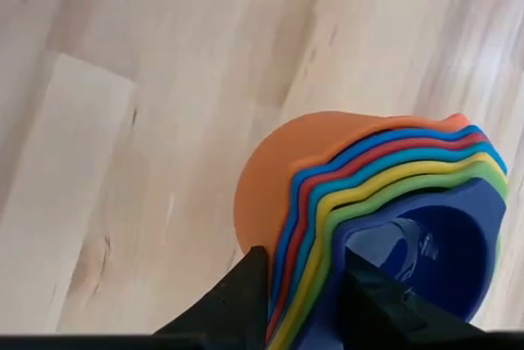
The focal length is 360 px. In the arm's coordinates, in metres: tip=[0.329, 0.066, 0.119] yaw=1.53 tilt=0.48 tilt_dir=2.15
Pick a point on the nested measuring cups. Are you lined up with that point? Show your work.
Nested measuring cups: pixel (380, 208)
Where the gripper would land: (203, 210)
Gap right in the image ≈ 0.009 m
Gap up in the image ≈ 0.017 m
Image right, in the arm's axes = (cos(yaw), sin(yaw)) = (cos(1.53), sin(1.53)) = (0.041, 0.999)
Image up, in the arm's axes = (-sin(yaw), cos(yaw)) = (-0.999, 0.041)
Move = gap right × image right + gap up × image up = 0.009 × (0.041, 0.999) + 0.017 × (-0.999, 0.041) = (-0.017, 0.010) m
Goal = tip + move = (0.329, 0.066) + (-0.017, 0.010) = (0.312, 0.076) m
Length of the move = √((-0.017)² + 0.010²) = 0.01972 m
Lined up (within 0.02 m)? 0.01972 < 0.02, so yes
